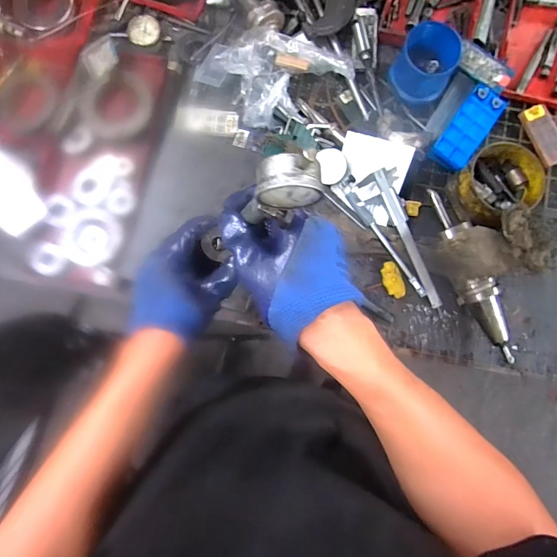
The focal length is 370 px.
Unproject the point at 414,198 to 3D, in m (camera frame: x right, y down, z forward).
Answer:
(0.217, -0.127, 0.587)

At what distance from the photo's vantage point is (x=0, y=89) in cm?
58.4

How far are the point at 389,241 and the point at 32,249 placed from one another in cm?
54.8

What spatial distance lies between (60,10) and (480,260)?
0.766 metres

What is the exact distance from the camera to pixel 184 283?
1.201 feet

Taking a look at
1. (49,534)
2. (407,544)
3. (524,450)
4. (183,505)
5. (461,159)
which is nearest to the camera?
(407,544)

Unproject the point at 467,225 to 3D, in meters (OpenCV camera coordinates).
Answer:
(0.270, -0.075, 0.524)

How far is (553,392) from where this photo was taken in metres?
1.219

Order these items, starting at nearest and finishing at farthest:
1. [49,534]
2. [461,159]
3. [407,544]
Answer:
[407,544], [49,534], [461,159]

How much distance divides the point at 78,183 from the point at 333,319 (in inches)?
19.83

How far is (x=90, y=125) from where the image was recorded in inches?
22.58

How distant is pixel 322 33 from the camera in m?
0.583

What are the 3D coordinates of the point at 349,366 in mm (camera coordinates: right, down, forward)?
(52, 65, 270)

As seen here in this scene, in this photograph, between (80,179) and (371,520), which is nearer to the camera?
(371,520)

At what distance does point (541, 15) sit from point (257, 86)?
1.589 ft

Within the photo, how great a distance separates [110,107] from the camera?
22.78 inches

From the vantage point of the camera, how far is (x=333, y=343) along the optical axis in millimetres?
269

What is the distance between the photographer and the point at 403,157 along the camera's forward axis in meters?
0.542

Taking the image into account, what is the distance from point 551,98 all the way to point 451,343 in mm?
421

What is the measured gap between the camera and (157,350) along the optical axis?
360mm

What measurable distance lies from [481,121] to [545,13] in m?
0.230

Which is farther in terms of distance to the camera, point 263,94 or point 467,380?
point 467,380

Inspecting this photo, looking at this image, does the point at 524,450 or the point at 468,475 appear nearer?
the point at 468,475
